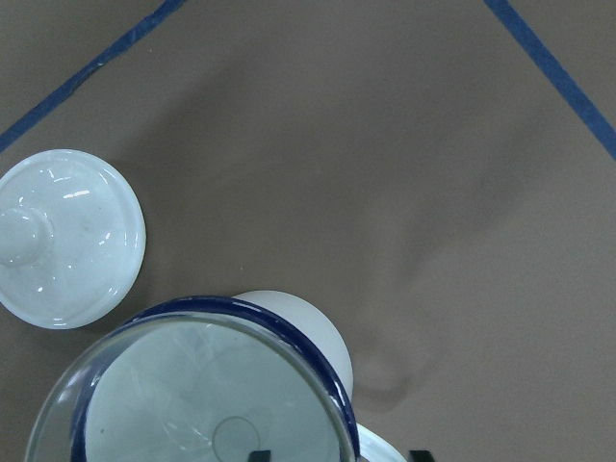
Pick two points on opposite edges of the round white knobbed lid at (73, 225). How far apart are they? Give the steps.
Physical size: about 9.9 cm
Edges: (73, 150), (73, 328)
Size in pixels = 328 - 150 = 178 px
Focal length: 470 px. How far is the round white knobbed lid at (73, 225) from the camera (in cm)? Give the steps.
Depth = focal length * physical size / size in pixels = 470 * 9.9 / 178 = 26.1 cm
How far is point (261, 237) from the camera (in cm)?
26.4
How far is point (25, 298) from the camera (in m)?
0.257
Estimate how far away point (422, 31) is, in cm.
25.7
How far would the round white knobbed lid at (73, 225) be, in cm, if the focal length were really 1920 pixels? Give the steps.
Depth = focal length * physical size / size in pixels = 1920 * 9.9 / 178 = 106.8 cm
